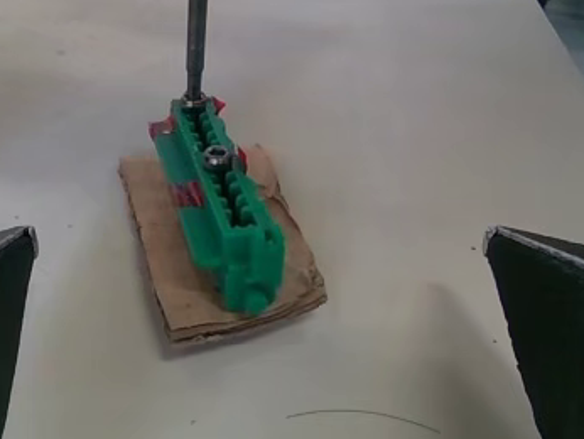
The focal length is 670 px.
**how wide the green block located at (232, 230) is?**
Approximately 13 millimeters.

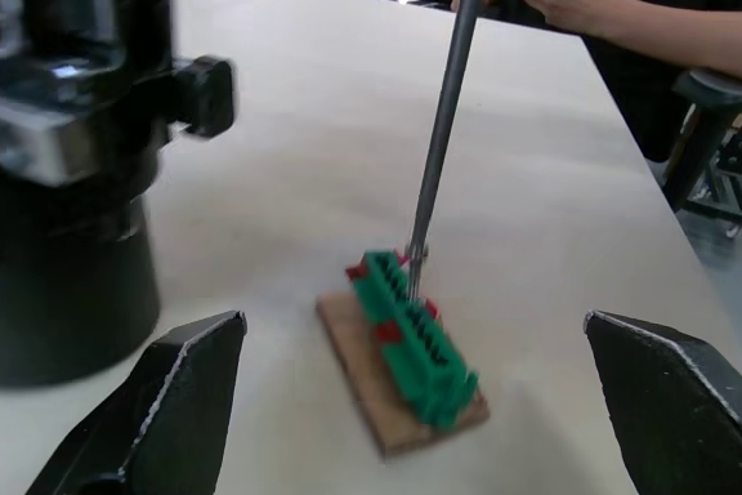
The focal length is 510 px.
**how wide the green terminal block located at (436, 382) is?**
Approximately 14 millimeters.

